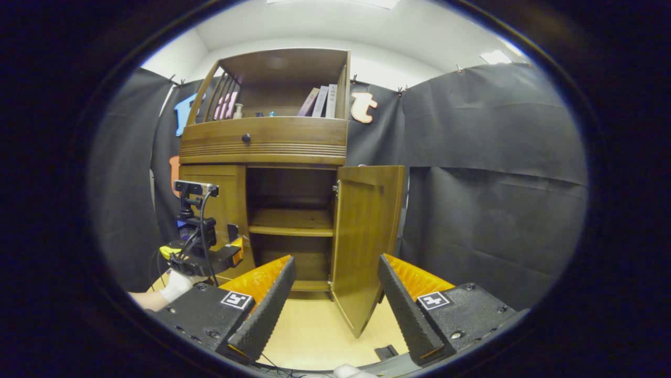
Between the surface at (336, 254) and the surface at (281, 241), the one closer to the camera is the surface at (336, 254).
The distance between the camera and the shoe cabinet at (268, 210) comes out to 0.697 m.
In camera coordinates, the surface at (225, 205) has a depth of 0.425 m.
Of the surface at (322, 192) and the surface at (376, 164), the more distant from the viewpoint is the surface at (376, 164).
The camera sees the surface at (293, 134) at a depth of 0.419 m.
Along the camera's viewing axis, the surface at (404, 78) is 1.041 m out.
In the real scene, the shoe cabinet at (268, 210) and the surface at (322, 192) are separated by 0.284 m, point to point.
